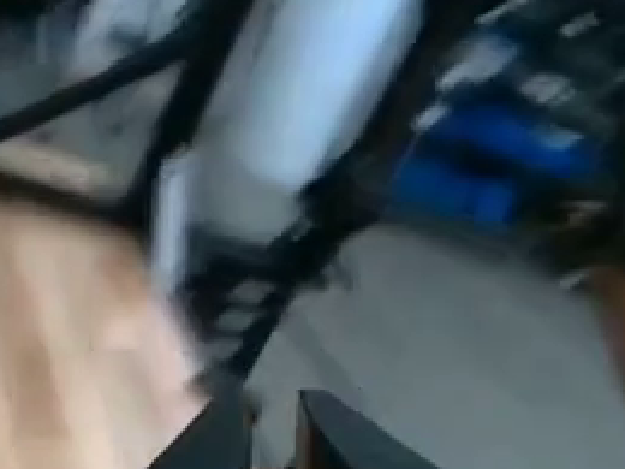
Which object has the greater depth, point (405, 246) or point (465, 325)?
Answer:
point (405, 246)
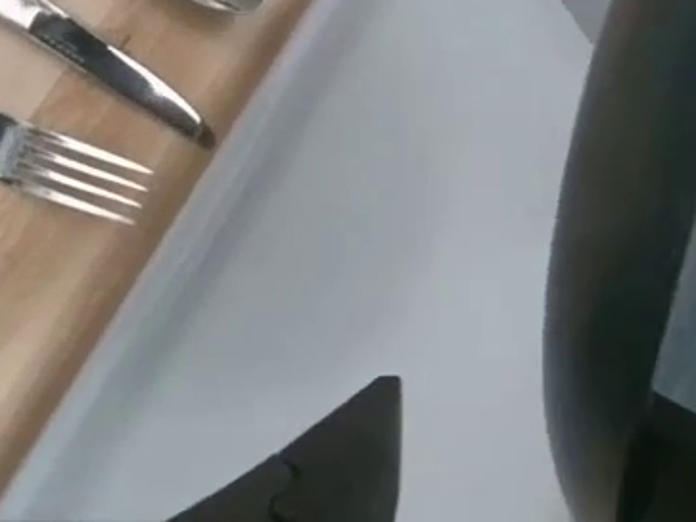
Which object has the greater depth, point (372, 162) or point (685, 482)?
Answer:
point (372, 162)
